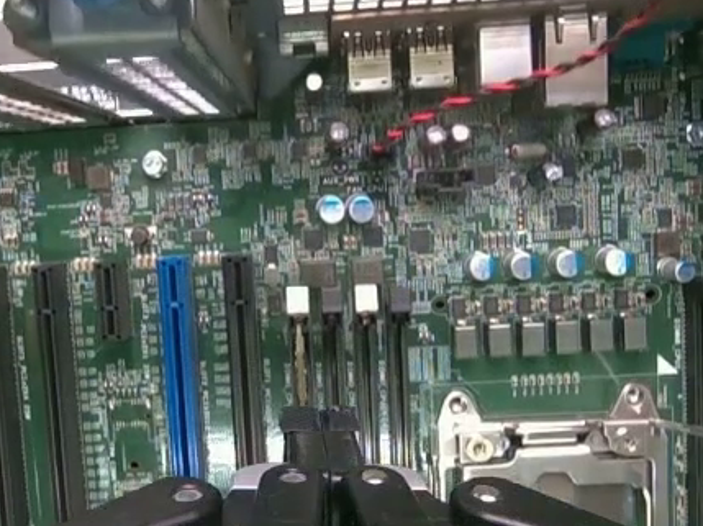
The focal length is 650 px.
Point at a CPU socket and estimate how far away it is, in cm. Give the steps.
Pixel: (554, 444)
Edge pixels: (440, 465), (669, 460)
Size in the image = sqrt((669 - 440)^2 + (465 - 460)^2) = 229 px
Real size: about 7.4 cm
Depth = focal length * real size / size in the image = 650 * 7.4 / 229 = 21.0 cm
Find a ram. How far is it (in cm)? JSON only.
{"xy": [302, 361], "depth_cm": 20.7}
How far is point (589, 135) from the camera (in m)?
0.200
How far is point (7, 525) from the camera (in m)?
0.210
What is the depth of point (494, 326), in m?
0.200
